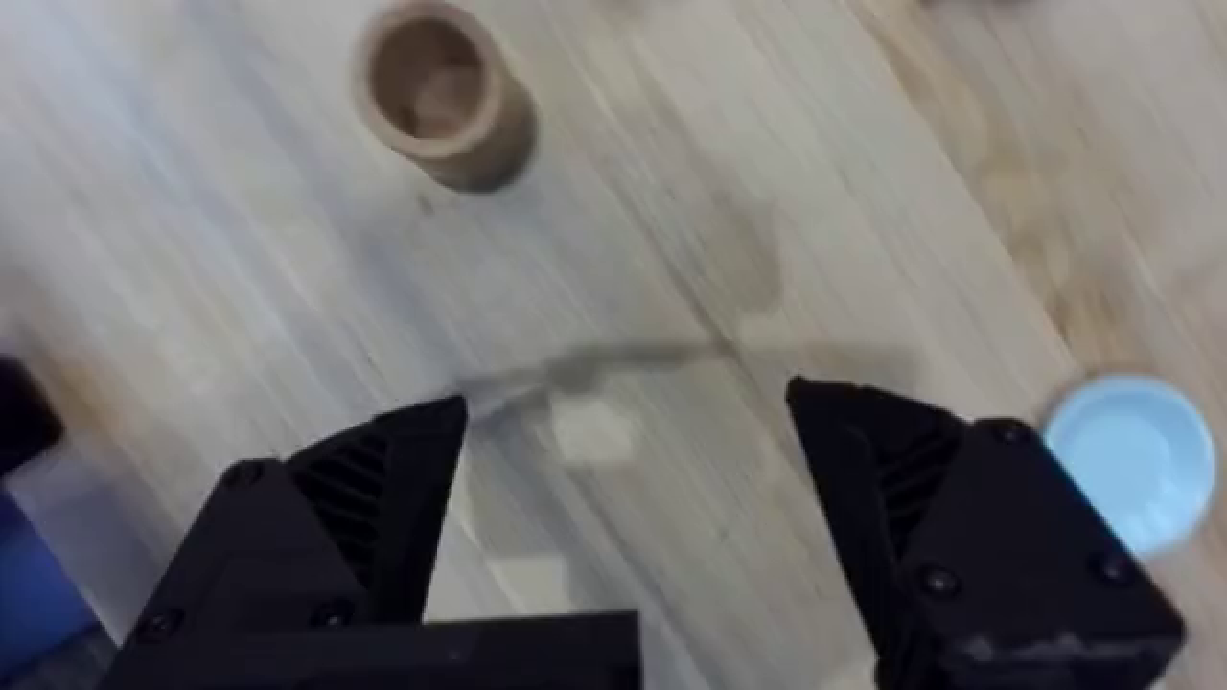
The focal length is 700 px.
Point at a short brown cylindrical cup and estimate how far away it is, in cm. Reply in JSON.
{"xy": [445, 104], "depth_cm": 31.0}
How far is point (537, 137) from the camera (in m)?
0.32
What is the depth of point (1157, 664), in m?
0.12
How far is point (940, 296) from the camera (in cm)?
32.3
